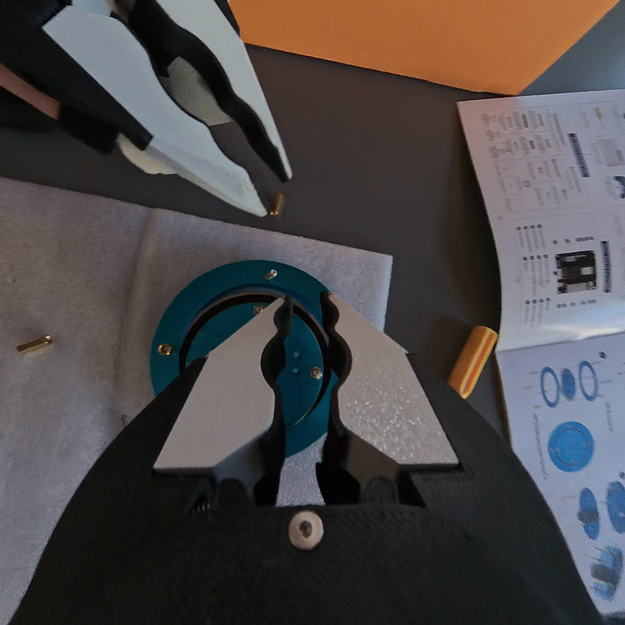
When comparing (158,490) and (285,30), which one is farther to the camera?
(285,30)

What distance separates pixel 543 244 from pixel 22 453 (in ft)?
1.233

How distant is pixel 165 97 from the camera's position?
127 mm

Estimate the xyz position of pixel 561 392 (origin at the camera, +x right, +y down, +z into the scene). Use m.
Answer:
(0.197, 0.064, 0.232)

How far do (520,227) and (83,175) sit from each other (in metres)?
0.309

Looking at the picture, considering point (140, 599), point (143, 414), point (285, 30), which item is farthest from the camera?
point (285, 30)

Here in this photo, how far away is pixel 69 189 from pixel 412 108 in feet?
0.831

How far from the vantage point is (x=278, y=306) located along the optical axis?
122 millimetres

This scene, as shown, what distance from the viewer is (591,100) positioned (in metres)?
0.257

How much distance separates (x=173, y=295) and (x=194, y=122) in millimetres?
102

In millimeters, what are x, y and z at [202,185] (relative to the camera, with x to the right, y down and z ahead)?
(-55, -63, 151)

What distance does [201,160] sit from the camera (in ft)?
0.457

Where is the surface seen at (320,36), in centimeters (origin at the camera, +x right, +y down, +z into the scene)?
(0.6, -19.1, 21.4)

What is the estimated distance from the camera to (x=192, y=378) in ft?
0.281

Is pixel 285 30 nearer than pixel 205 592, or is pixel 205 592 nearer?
pixel 205 592

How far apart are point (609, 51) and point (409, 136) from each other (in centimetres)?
21.5

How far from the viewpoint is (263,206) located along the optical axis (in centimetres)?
16.8

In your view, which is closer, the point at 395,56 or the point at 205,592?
the point at 205,592

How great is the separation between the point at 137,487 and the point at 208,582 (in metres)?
0.026

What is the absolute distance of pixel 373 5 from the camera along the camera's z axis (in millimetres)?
192

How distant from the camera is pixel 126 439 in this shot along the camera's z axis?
2.69 inches

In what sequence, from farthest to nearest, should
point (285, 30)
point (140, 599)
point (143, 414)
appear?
1. point (285, 30)
2. point (143, 414)
3. point (140, 599)

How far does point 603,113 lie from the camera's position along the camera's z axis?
25.6 cm
